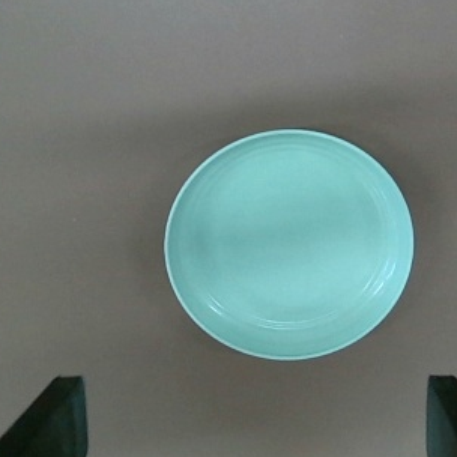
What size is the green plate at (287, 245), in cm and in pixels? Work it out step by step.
True size ≈ 19.6 cm
Edge pixels: (164, 244), (412, 244)
Size in the image = 412 - 164 = 248 px
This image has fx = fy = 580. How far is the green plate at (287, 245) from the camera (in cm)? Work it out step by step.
Distance = focal length * true size / size in the image = 580 * 19.6 / 248 = 45.8 cm
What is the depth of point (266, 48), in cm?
44.3
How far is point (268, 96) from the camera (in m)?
0.45
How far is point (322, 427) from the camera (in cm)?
53.4
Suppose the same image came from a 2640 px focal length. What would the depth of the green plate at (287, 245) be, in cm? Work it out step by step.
Distance = focal length * true size / size in the image = 2640 * 19.6 / 248 = 208.6 cm
